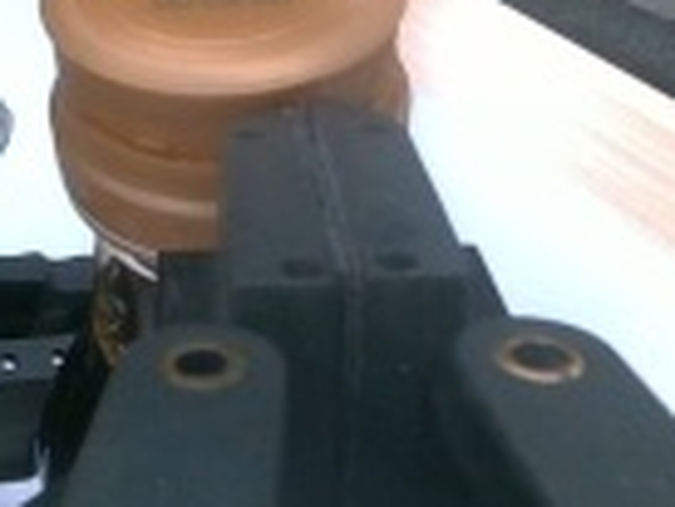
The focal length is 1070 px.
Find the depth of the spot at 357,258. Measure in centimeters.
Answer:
8.4 cm
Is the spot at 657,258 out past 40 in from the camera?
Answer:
nope
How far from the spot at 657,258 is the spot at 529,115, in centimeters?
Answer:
10.4 cm
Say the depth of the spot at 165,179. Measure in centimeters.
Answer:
13.3 cm
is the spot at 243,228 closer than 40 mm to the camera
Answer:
nope
